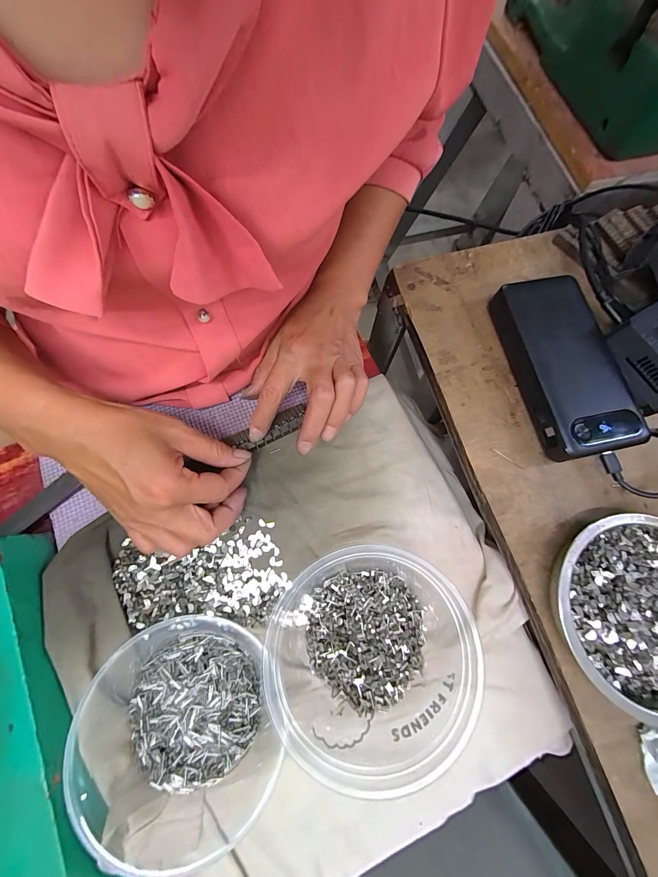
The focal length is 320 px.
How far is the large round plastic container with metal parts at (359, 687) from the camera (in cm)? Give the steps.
Endpoints: (372, 545), (372, 799)
Actual size: about 17.9 cm
Size in the image = 799 - 545 = 254 px
Depth = focal length * actual size / size in the image = 320 * 17.9 / 254 = 22.6 cm
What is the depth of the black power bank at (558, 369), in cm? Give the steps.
Endpoints: (530, 280), (603, 453)
Actual size: about 15.8 cm
Size in the image = sqrt((603 - 530)^2 + (453 - 280)^2) = 188 px
Depth = focal length * actual size / size in the image = 320 * 15.8 / 188 = 26.9 cm
